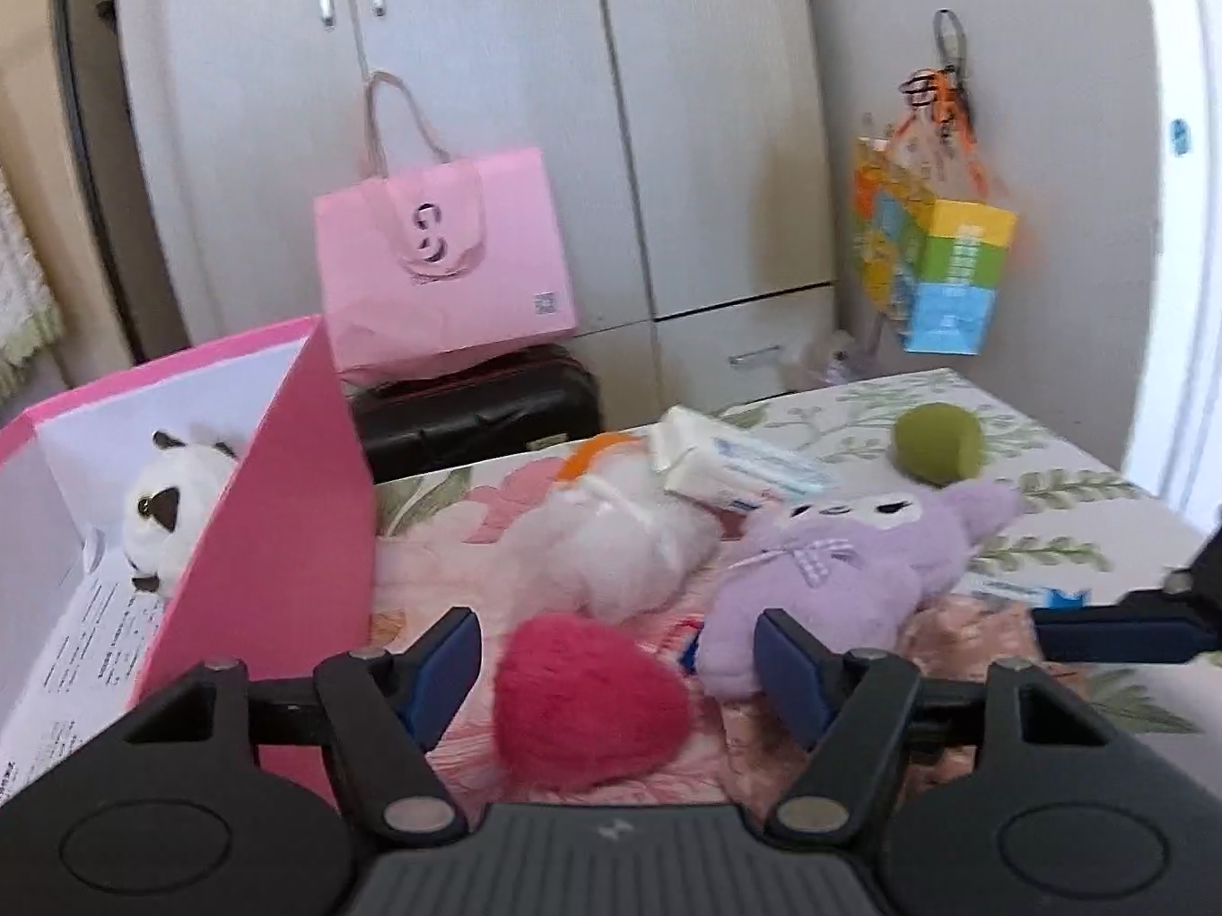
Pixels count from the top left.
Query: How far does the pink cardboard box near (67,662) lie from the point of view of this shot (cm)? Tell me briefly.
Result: The pink cardboard box near (67,662) has a depth from the camera of 24.6 cm.
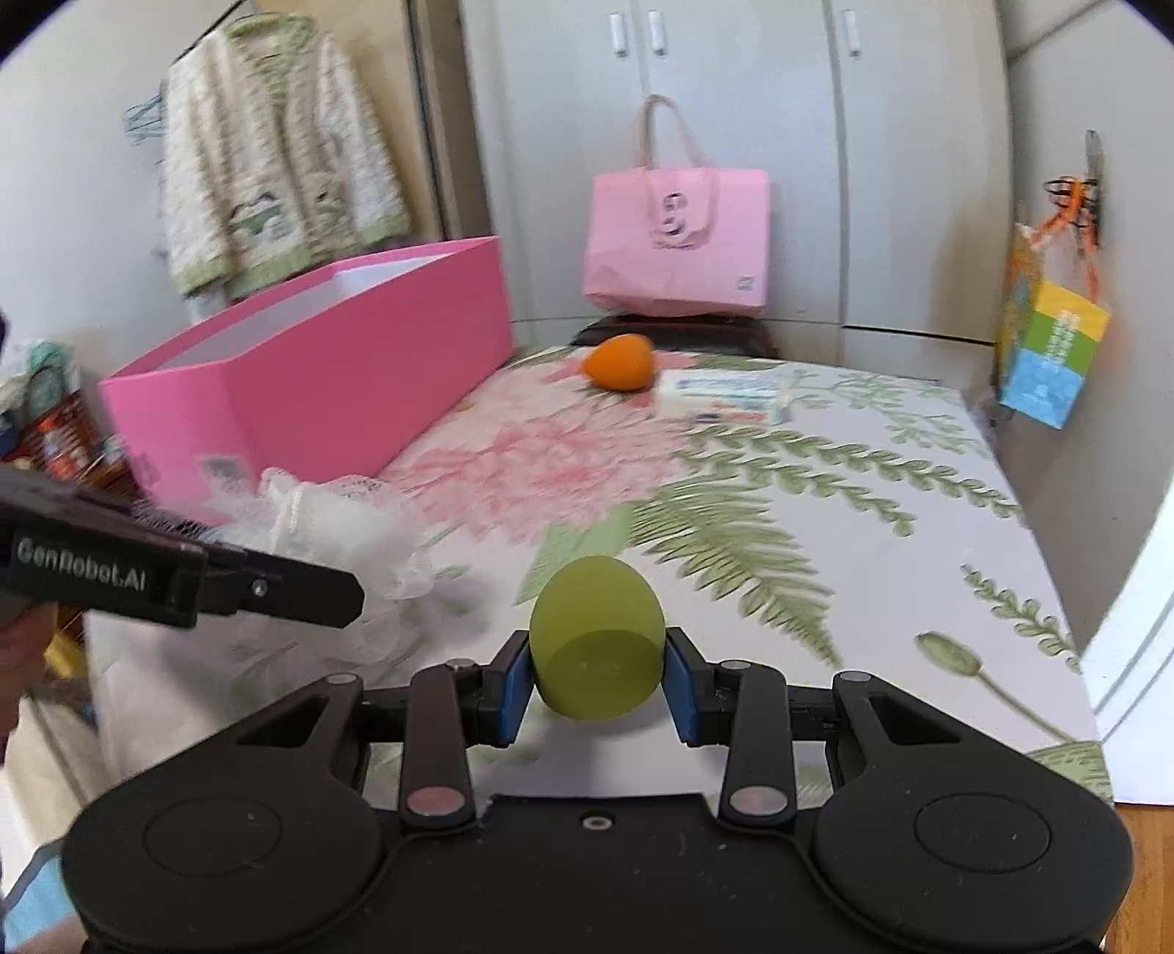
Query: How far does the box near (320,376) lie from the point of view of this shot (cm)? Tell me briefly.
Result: The box near (320,376) has a depth from the camera of 26.1 cm.
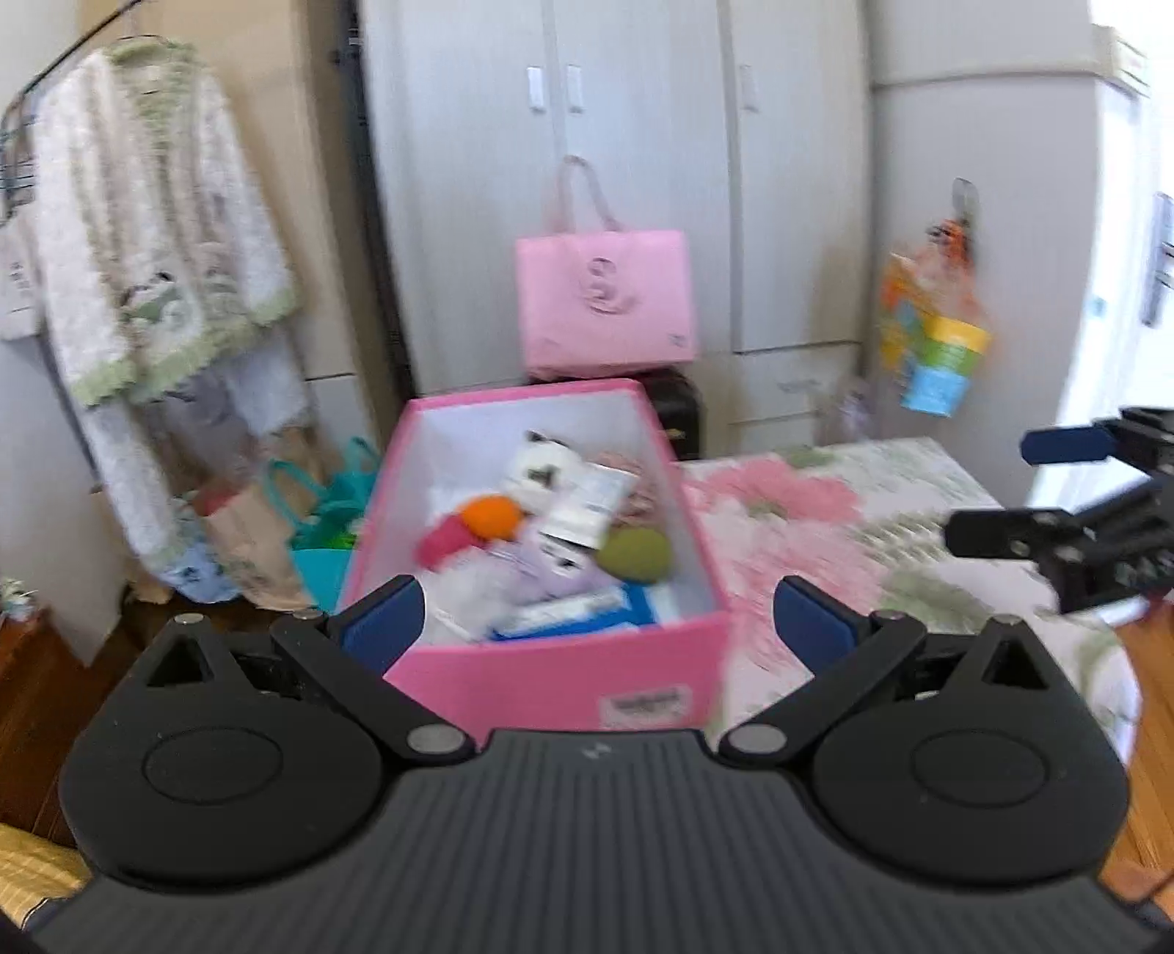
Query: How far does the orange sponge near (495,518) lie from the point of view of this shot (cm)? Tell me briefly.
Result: The orange sponge near (495,518) has a depth from the camera of 42.6 cm.
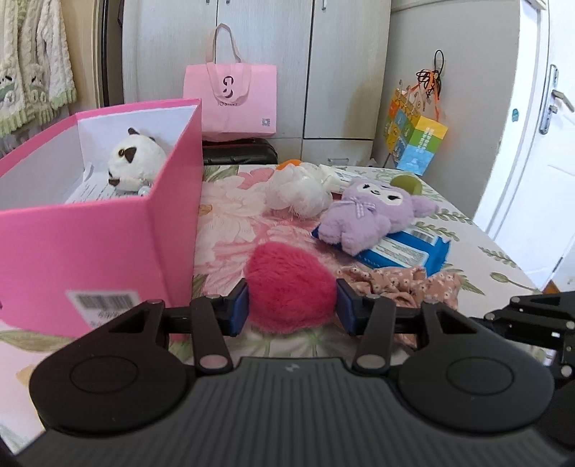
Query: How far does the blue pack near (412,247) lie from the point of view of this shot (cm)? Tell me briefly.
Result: The blue pack near (412,247) has a depth from the camera of 23.8 cm.
